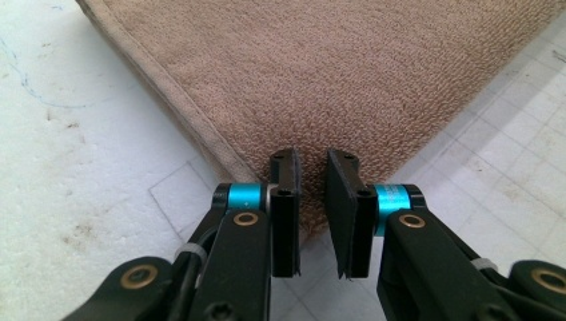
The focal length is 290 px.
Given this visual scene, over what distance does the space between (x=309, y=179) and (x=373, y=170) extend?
0.02 meters

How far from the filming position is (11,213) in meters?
0.12

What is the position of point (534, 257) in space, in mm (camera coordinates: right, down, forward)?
(94, 36, 107)

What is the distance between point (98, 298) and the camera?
0.169 feet

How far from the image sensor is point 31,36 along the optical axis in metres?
0.17

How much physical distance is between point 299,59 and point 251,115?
0.04 meters

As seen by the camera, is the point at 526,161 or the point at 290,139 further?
the point at 526,161

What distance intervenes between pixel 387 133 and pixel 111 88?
13.5cm

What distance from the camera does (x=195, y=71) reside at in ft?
0.40

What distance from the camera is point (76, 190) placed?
0.393 ft

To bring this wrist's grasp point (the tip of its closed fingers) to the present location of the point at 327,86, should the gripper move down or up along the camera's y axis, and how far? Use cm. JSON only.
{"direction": "up", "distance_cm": 3.9}

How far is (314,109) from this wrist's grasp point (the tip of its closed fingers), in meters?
0.03

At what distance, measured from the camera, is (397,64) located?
0.13 m

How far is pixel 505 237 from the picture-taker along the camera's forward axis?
111mm

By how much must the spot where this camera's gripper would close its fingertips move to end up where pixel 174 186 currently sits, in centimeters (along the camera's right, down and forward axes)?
(-5.5, 0.3, 0.7)

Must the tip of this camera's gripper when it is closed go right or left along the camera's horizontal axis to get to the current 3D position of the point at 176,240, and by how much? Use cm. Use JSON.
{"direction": "left", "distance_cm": 5.0}

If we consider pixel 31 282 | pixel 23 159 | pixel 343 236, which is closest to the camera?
pixel 343 236

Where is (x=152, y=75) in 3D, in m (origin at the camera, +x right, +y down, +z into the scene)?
(-0.053, -0.034, 0.117)

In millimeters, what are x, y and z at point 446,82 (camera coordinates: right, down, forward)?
(70, -34, 124)

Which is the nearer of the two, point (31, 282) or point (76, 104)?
point (31, 282)

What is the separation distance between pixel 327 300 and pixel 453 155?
84mm

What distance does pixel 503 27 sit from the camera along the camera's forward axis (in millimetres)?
147

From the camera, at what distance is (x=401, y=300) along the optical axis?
6.9 cm

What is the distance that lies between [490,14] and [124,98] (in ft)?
0.64

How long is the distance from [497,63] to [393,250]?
119 mm

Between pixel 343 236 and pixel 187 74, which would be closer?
pixel 343 236

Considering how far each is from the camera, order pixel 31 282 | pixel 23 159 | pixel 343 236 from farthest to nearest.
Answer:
1. pixel 23 159
2. pixel 31 282
3. pixel 343 236
